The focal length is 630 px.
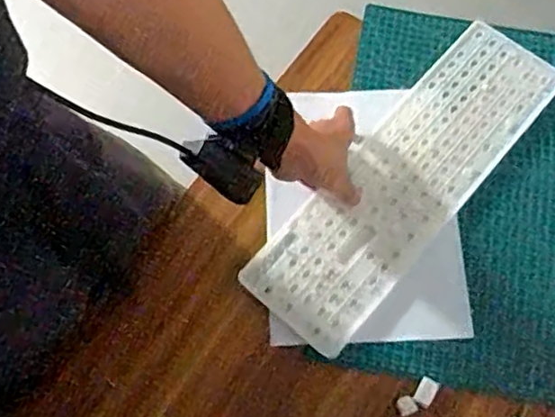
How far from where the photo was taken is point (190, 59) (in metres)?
0.477

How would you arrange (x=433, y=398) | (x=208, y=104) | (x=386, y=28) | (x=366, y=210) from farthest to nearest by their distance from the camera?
1. (x=386, y=28)
2. (x=366, y=210)
3. (x=433, y=398)
4. (x=208, y=104)

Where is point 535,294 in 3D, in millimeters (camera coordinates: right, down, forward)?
(278, 92, 676)

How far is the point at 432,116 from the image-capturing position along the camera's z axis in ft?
2.441

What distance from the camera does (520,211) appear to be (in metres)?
0.712

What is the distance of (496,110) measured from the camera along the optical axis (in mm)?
737

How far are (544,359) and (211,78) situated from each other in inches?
17.56

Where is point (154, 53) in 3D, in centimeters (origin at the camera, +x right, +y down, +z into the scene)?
(-9.2, -11.6, 47.3)

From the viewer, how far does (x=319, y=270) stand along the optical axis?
0.675 m

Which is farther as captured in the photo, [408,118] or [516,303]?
[408,118]

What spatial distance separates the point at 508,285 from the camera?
0.683 meters

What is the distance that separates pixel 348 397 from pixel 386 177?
0.242m

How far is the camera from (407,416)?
626mm

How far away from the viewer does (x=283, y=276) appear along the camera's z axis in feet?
2.201

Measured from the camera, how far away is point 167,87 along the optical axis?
1.620 feet

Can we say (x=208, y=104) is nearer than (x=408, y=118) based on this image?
Yes

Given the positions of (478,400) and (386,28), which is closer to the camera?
(478,400)

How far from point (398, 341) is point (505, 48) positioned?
38.1cm

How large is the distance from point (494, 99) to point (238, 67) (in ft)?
1.264

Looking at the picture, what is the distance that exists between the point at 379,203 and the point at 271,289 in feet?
0.508

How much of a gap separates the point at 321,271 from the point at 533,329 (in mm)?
231

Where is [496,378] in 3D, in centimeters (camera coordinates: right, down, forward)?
(22.3, 17.4, 64.3)

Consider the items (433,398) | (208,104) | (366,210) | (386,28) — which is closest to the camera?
(208,104)
